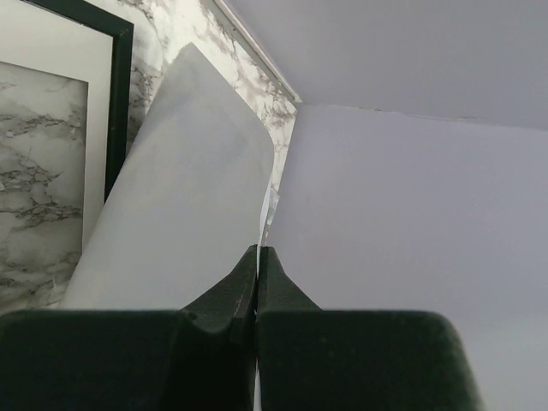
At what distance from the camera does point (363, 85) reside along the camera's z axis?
0.727 meters

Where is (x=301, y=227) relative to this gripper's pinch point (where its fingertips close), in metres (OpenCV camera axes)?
(0.073, 0.029, 0.753)

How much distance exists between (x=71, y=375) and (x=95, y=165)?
385 mm

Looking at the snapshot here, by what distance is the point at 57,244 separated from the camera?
36.2 centimetres

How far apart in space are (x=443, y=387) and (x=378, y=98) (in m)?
0.834

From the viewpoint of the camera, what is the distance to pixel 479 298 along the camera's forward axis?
73.7cm

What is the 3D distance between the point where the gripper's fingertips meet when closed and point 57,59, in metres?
0.294

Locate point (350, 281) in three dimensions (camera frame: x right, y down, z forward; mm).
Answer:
(185, 180, 844)

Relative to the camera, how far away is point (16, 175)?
1.017 feet

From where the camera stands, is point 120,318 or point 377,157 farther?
point 377,157

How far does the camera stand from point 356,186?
0.862 meters

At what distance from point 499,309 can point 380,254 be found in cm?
27.3

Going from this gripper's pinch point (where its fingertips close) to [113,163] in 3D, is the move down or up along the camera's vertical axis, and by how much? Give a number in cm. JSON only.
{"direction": "up", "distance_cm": 7.1}

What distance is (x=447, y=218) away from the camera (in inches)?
30.69

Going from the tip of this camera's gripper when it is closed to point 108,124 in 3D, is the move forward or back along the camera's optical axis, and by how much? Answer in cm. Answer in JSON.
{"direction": "forward", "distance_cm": 21.8}

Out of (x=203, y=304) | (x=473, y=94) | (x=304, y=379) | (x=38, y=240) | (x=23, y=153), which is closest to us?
(x=304, y=379)

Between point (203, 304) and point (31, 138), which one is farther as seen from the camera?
point (31, 138)

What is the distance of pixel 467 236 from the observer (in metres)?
0.760

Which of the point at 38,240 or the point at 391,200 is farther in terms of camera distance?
the point at 391,200

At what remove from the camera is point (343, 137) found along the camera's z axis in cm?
88.5

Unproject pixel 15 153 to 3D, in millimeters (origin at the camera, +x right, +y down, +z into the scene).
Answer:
(-240, -51, 305)

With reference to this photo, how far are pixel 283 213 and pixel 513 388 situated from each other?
643 mm

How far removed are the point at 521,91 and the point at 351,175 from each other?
1.275 feet

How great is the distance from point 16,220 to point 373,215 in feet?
2.353

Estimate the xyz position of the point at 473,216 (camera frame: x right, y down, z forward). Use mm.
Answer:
(448, 15, 761)

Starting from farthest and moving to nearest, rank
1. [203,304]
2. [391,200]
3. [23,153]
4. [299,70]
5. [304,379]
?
1. [391,200]
2. [299,70]
3. [23,153]
4. [203,304]
5. [304,379]

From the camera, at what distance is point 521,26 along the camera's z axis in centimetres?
43.3
